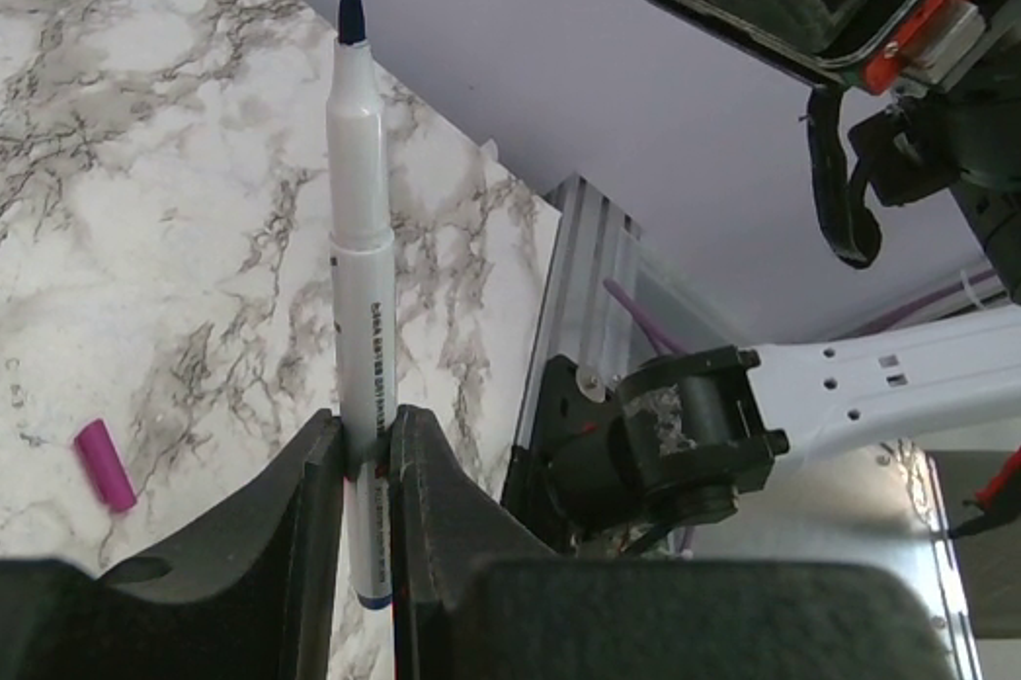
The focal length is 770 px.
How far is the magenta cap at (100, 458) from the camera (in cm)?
33.5
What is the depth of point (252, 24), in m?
0.533
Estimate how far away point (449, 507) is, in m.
0.094
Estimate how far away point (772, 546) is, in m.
0.628
